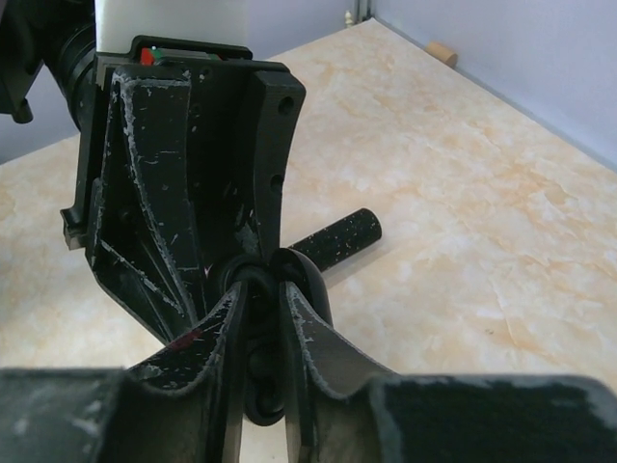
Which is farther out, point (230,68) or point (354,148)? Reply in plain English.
Looks like point (354,148).
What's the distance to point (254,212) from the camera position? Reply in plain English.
Looks like 6.7 inches.
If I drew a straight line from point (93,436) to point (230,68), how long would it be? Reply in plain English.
They're about 5.5 inches apart.
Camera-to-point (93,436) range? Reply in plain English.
Approximately 1.4 inches.
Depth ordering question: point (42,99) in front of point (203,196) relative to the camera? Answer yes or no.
No
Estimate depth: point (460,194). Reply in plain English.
20.0 inches.
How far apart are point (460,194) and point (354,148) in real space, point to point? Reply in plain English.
I'd say 5.8 inches.
